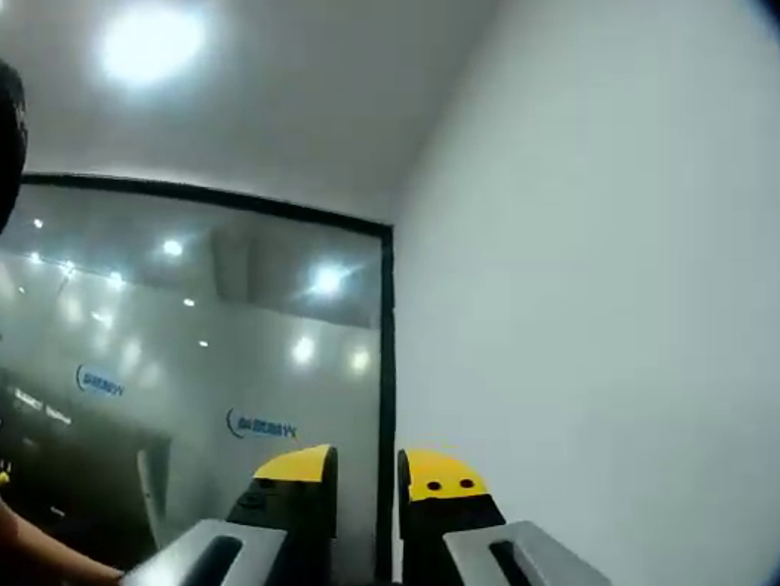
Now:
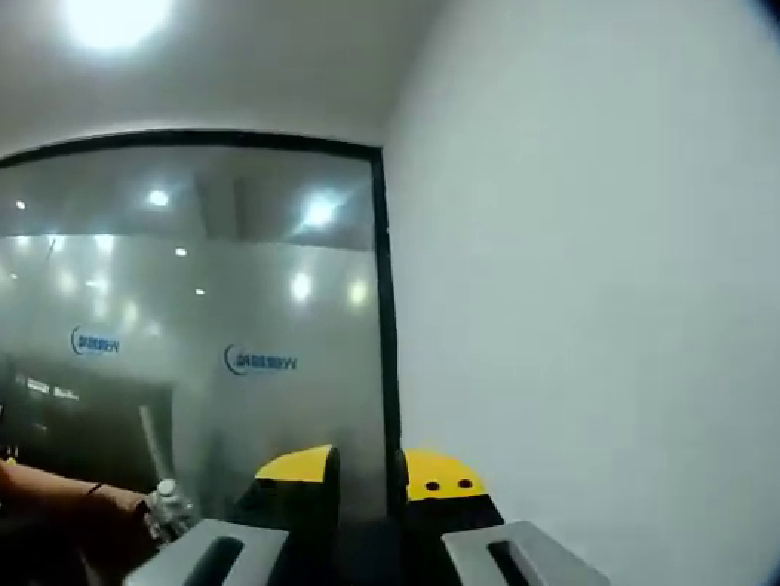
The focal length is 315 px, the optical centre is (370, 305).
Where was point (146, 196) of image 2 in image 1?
[161, 244]
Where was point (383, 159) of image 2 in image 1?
[393, 238]
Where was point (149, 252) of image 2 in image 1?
[157, 297]
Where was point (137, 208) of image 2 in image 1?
[151, 254]
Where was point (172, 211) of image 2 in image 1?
[185, 262]
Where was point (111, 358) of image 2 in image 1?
[114, 400]
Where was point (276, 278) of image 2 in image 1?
[280, 344]
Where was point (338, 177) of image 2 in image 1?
[349, 251]
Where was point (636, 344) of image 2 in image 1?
[616, 438]
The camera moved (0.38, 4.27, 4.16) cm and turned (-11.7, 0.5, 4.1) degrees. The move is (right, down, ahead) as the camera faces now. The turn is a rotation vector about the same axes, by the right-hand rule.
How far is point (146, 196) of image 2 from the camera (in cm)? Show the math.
Same point in image 1: (161, 244)
Lens distortion: too large to triangulate
Estimated depth: about 101.0 cm
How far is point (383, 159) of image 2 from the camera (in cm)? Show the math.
Same point in image 1: (393, 238)
Lens distortion: too large to triangulate
Estimated depth: about 137.9 cm
